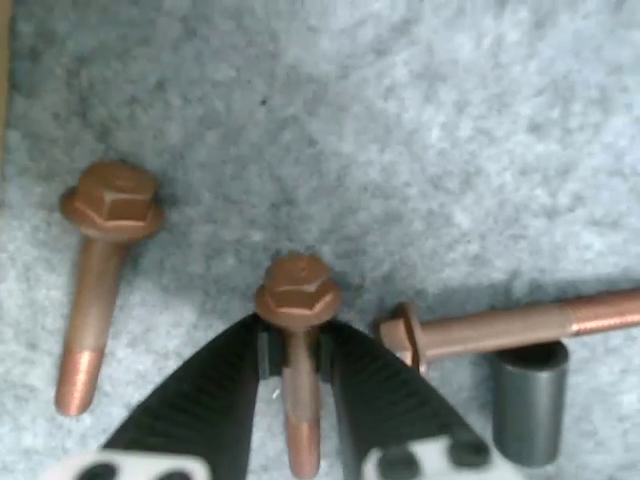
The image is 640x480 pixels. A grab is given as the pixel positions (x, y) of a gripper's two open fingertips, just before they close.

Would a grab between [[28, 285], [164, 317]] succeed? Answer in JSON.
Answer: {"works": true}

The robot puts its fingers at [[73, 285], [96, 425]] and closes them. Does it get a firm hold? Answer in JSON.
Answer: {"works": false, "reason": "finger_hits_object"}

